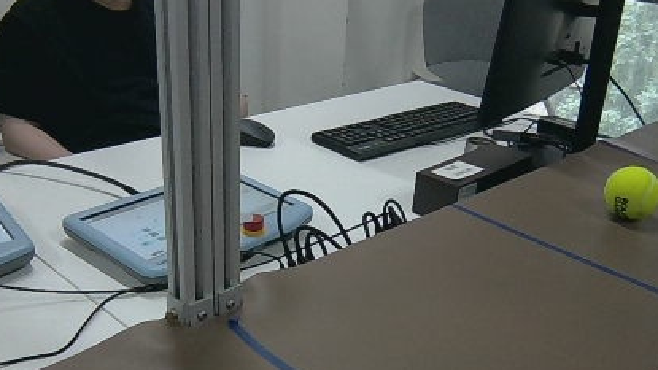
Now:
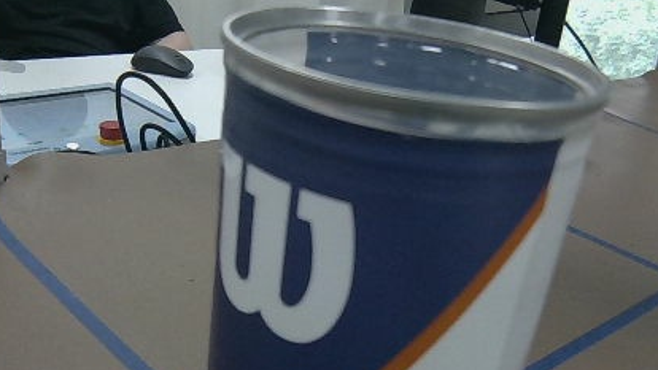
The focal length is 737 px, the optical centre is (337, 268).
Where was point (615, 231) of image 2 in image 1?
out of view
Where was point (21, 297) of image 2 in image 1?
out of view
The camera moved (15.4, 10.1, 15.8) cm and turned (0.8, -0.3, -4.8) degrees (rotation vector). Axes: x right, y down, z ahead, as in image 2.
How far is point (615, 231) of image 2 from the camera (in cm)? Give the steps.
Same point in image 1: out of view, so can't triangulate
Depth ≈ 59.7 cm
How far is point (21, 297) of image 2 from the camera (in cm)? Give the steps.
Same point in image 1: out of view, so can't triangulate
Depth ≈ 41.7 cm
